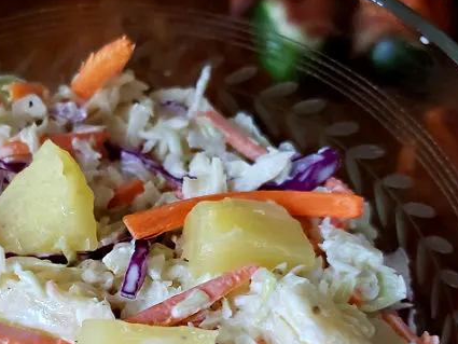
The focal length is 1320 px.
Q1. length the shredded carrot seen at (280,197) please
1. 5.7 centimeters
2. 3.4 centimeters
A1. 1. 5.7 centimeters

